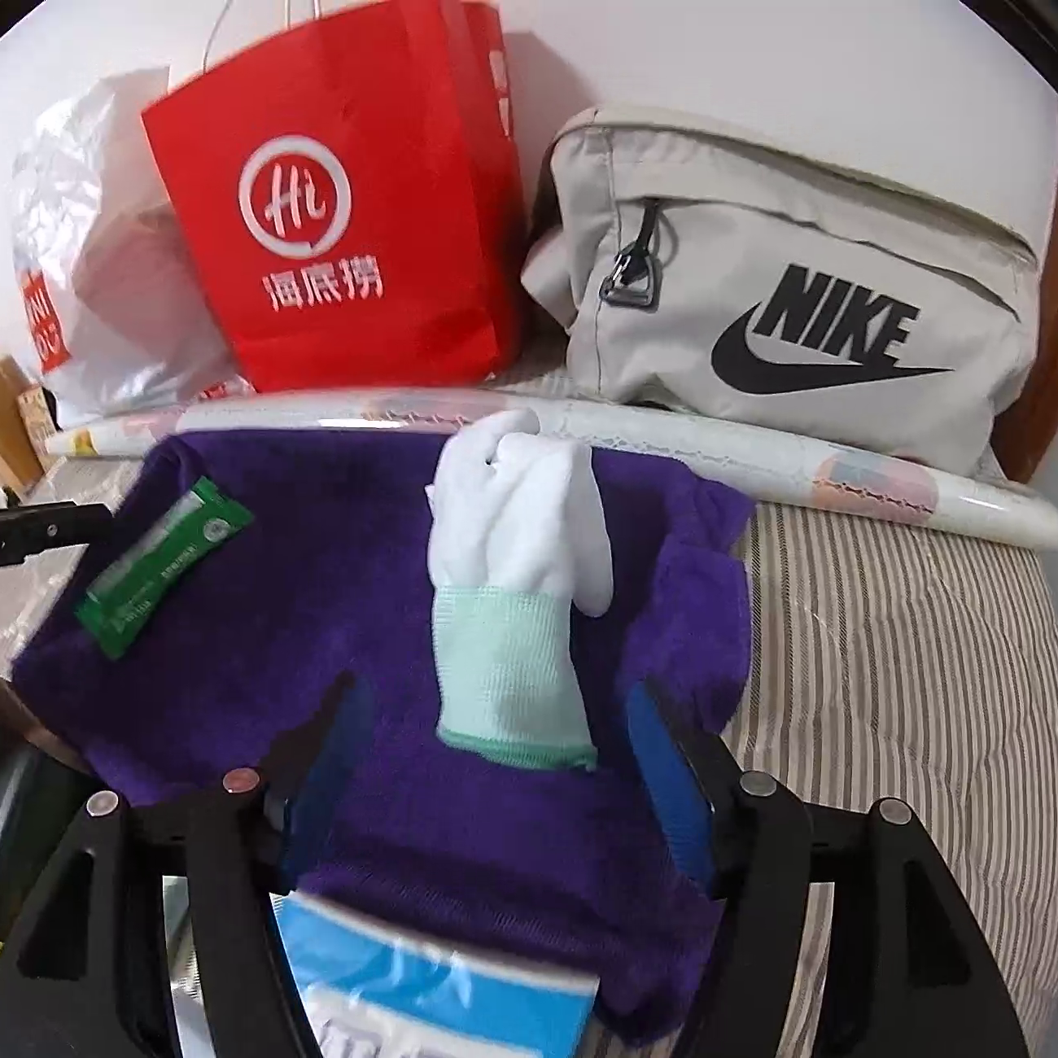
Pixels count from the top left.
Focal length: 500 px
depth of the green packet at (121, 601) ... 9.0 inches
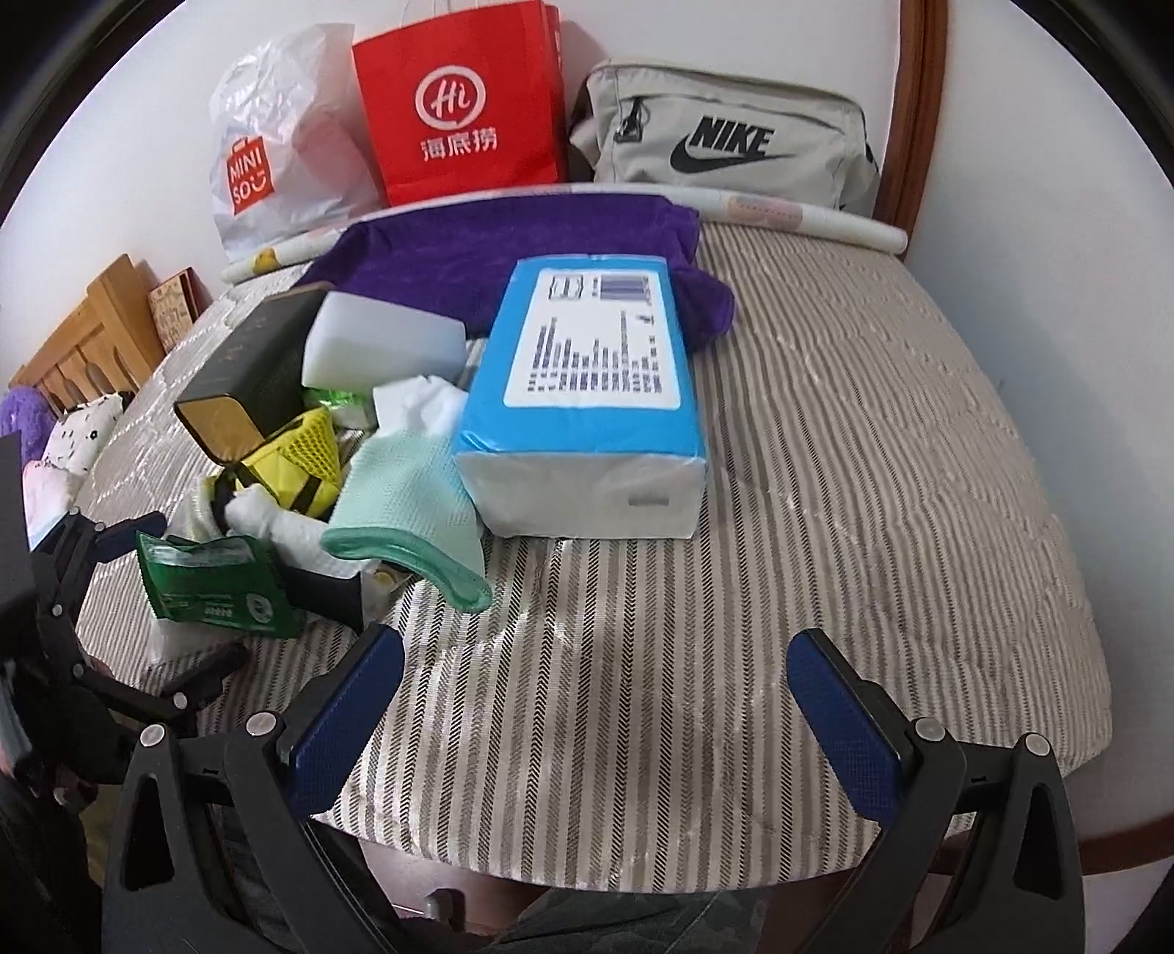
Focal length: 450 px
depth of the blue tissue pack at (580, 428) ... 6.1 inches
